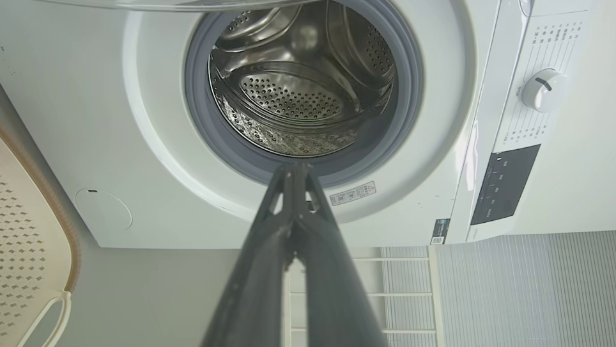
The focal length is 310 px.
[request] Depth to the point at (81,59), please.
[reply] It's about 41.6 centimetres away.
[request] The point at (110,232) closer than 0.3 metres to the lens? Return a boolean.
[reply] False
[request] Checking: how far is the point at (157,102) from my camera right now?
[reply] Estimated at 46.5 centimetres.
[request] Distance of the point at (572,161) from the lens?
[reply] 53.4 centimetres, roughly.
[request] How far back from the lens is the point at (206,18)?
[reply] Looks like 39.9 centimetres.
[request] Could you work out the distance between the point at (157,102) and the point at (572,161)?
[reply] It comes to 69.5 centimetres.
